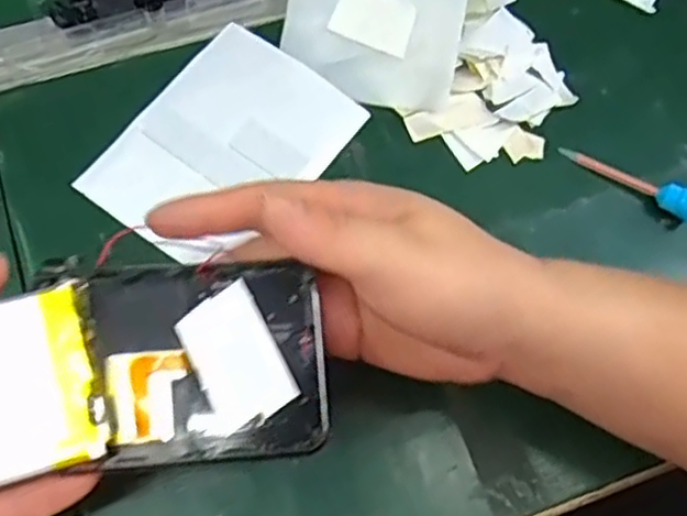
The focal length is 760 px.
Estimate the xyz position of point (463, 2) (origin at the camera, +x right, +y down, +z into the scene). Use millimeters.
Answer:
(66, -140, 413)

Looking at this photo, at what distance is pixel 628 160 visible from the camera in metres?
0.421

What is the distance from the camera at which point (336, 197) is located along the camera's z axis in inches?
11.42

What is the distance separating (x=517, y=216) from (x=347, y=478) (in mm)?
166

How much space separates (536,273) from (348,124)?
0.162 metres

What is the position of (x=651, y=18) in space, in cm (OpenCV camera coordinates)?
(18.7, -14.6, 46.2)

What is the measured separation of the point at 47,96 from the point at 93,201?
0.073 meters

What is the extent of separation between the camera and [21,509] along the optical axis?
27.5 centimetres

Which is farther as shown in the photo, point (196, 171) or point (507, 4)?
point (507, 4)

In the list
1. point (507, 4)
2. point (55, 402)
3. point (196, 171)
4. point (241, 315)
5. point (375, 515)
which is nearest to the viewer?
point (55, 402)

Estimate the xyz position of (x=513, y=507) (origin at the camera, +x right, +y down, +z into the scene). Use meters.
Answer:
(0.078, 0.114, 0.355)

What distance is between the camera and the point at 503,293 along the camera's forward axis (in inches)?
11.08

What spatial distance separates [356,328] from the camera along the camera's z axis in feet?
1.049

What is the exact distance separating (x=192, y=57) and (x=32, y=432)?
0.794 ft

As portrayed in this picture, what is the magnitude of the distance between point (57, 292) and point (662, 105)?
346 millimetres

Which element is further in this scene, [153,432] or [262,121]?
[262,121]

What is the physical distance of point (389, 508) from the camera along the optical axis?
0.351 meters

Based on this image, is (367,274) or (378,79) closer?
(367,274)

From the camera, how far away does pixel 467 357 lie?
0.966 ft

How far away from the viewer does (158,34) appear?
1.399ft

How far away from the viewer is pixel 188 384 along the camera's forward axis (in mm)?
280

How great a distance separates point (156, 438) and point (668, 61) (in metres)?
0.364

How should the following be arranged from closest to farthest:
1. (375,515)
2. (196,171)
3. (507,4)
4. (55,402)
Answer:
(55,402)
(375,515)
(196,171)
(507,4)
